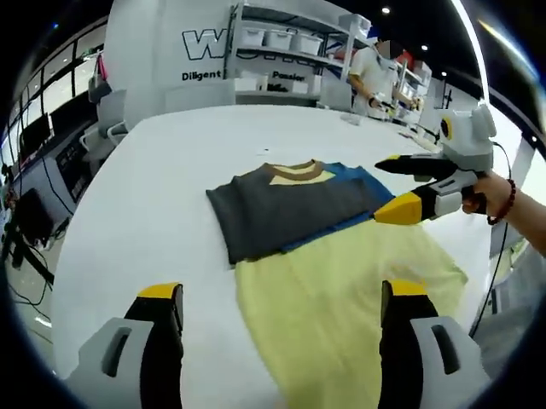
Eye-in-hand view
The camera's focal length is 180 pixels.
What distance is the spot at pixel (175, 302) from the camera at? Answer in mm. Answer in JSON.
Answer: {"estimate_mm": 75}
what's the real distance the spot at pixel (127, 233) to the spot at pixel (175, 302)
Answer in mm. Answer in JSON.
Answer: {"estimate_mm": 218}
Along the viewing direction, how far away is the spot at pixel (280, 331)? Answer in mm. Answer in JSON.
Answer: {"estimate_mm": 148}
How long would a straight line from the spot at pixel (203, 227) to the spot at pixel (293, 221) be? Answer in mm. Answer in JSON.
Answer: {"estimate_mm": 128}
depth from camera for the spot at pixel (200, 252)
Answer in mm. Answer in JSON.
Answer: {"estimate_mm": 208}
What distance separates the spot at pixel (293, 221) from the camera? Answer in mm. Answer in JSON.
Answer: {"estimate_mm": 255}
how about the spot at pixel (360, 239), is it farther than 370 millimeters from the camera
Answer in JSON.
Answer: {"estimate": false}
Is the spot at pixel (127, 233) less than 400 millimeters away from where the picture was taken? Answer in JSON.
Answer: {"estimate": true}
